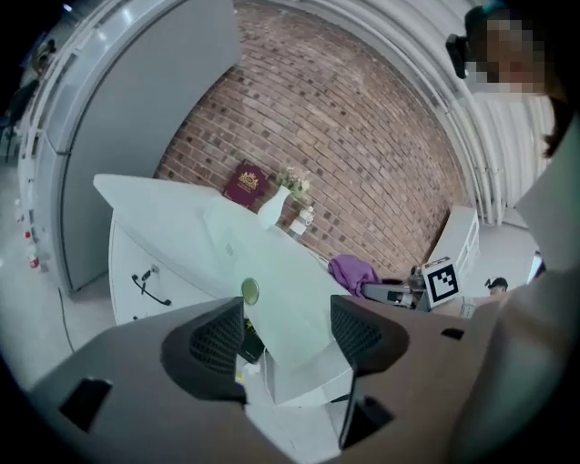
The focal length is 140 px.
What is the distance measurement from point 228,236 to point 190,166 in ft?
2.40

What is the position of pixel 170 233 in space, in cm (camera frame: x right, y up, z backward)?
(-19.1, -0.2, -18.0)

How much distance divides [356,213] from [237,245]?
0.82 metres

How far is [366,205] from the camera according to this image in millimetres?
821

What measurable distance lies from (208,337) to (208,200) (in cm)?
49.7

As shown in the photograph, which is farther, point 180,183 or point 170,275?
point 180,183

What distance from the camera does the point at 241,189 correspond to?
65.7cm

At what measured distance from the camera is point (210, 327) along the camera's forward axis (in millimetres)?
52

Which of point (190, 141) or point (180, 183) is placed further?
point (190, 141)

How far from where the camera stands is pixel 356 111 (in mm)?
659

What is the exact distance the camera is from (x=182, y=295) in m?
0.23

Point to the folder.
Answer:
[271, 290]

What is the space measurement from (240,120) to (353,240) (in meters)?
1.00

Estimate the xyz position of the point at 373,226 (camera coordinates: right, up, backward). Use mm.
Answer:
(579, 34, -868)

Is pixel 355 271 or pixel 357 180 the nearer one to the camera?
pixel 355 271

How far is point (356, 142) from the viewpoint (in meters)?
0.71

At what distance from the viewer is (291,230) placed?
2.365 feet

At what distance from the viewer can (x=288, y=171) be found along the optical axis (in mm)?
572
